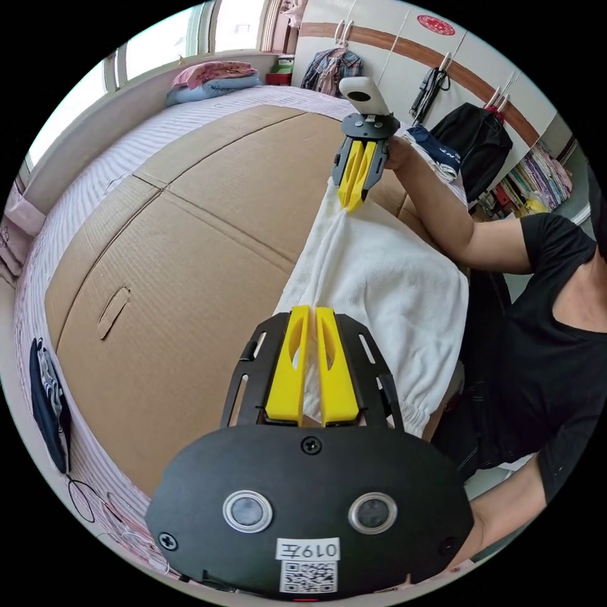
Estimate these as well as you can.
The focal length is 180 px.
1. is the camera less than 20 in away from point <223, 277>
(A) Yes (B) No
(A) Yes
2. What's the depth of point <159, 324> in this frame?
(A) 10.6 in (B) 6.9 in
(A) 10.6 in
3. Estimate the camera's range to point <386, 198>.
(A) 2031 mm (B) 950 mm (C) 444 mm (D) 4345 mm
(C) 444 mm
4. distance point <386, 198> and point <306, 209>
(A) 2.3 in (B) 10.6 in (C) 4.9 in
(B) 10.6 in
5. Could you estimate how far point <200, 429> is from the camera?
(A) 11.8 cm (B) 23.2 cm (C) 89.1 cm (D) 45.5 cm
(B) 23.2 cm
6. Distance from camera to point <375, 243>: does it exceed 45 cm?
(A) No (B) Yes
(A) No
